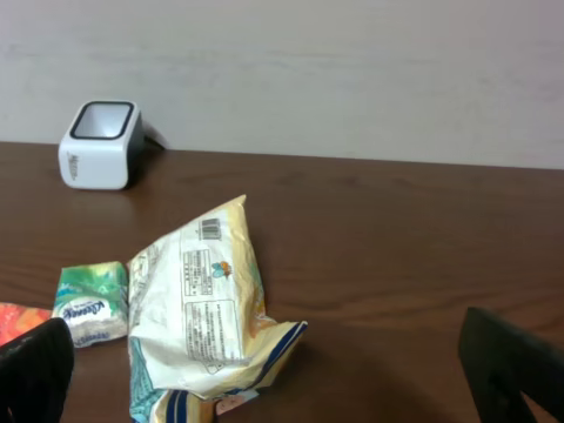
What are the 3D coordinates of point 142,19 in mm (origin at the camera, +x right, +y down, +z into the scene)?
(-192, -265, 510)

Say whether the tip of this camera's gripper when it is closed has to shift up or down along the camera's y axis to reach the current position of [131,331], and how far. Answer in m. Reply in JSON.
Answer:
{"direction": "down", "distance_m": 0.042}

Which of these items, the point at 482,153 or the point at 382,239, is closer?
the point at 382,239

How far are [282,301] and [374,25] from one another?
0.389m

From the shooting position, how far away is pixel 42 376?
7.9cm

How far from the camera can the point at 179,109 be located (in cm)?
57.4

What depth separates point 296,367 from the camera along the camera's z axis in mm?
281

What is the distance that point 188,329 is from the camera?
24.0 centimetres

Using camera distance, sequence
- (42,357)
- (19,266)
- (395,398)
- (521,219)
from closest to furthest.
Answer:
(42,357) < (395,398) < (19,266) < (521,219)

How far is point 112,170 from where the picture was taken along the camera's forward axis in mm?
469

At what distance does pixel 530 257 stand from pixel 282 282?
264 mm

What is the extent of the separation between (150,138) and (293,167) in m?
0.234

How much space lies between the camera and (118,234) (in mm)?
407

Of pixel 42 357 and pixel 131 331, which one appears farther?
pixel 131 331

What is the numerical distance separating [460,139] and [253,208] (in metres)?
0.343

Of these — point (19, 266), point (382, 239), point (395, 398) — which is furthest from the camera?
point (382, 239)

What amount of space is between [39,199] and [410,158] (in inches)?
20.87

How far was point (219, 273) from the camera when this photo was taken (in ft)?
0.898

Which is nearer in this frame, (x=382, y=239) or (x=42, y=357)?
(x=42, y=357)

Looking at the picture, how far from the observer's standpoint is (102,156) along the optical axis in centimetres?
45.8

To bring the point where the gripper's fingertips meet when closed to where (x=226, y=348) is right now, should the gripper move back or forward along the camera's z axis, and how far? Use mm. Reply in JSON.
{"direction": "forward", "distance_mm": 139}

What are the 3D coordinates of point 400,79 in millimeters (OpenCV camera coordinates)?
(165, -186, 545)

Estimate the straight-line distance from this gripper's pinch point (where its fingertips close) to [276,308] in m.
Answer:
0.239

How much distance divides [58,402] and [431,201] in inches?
19.18

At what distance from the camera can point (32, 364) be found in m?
0.075

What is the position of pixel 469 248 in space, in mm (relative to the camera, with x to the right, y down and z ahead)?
(199, 39, 419)

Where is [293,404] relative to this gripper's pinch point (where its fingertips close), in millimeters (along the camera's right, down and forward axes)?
(14, 95, 161)
